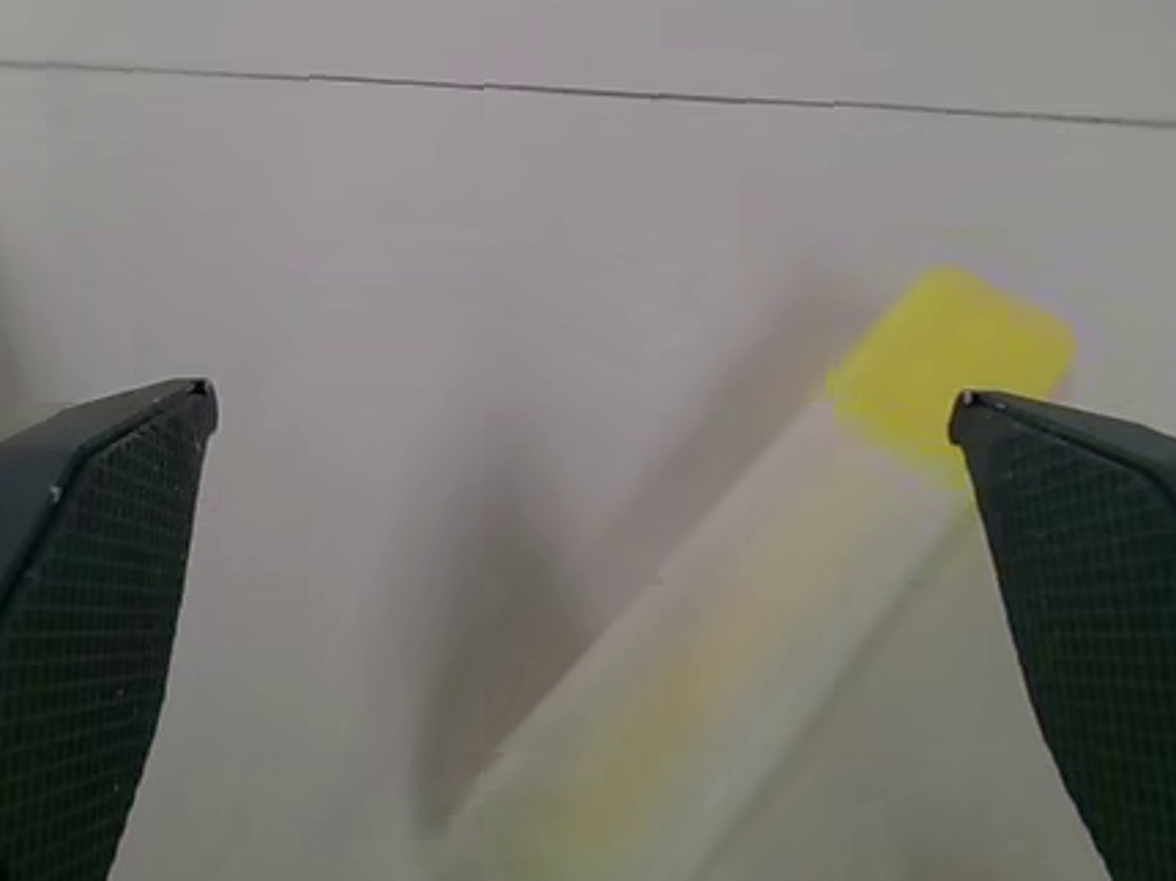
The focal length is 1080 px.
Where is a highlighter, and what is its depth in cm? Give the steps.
Position in the image: (758, 619)
Edge pixels: (686, 541), (847, 681)
Apparent span = sqrt((847 - 686)^2 + (681 - 541)^2) = 213 px
True span: about 2.8 cm
Distance = focal length * true span / apparent span = 1080 * 2.8 / 213 = 14.2 cm
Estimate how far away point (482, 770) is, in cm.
13.4
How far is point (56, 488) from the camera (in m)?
0.071
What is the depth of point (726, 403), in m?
0.172
